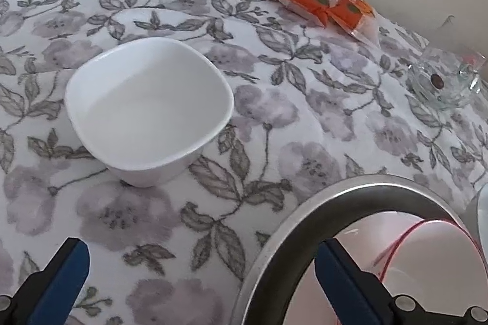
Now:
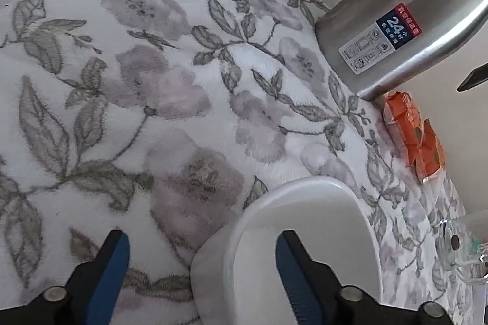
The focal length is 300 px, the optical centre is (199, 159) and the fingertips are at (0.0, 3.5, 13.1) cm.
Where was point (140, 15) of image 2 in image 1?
[55, 29]
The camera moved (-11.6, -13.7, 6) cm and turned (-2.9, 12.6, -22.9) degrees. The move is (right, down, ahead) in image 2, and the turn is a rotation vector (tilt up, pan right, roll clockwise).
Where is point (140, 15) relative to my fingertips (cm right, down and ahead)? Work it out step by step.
In image 1: (55, 29)
Lens distortion: too large to triangulate
Depth by eye ≈ 20.7 cm
Right of the camera ≈ -4.6 cm
Down from the camera ≈ -11.0 cm
From the fingertips = (right, down, depth) - fingertips = (-4.6, -11.0, 20.7) - (0.0, 3.5, 13.1) = (-4.6, -14.5, 7.6) cm
Between the fingers? no
